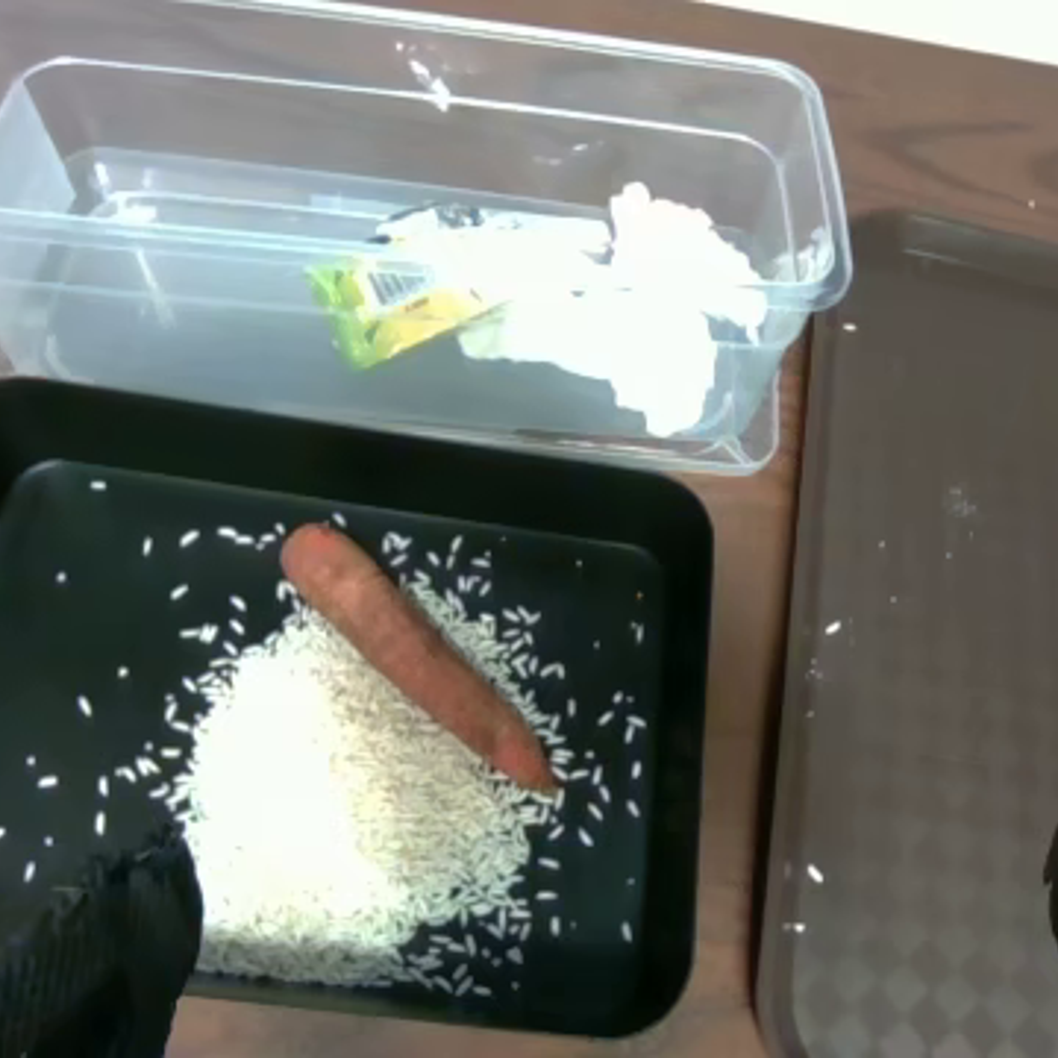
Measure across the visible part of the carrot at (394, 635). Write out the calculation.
True size ≈ 12.4 cm
Opposite edges: (293, 534), (551, 792)
Size in pixels = sqrt((551 - 293)^2 + (792 - 534)^2) = 365 px
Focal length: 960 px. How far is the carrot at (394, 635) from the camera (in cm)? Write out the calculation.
Depth = focal length * true size / size in pixels = 960 * 12.4 / 365 = 32.6 cm
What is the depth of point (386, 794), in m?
0.316
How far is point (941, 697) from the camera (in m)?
0.364
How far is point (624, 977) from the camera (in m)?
0.301
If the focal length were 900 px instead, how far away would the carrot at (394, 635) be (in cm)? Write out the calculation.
Depth = focal length * true size / size in pixels = 900 * 12.4 / 365 = 30.6 cm
